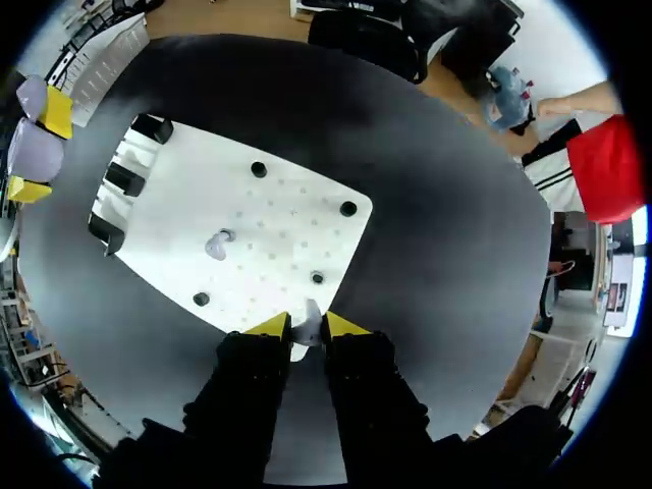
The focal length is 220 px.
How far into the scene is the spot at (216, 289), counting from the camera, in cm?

Looks like 16.7 cm.

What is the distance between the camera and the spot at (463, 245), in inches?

About 7.6 in from the camera.

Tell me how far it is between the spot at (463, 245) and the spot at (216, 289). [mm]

248 mm or so.

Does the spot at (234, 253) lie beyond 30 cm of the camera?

No.

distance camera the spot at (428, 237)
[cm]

About 19.0 cm.

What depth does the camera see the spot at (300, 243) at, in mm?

Estimated at 175 mm.

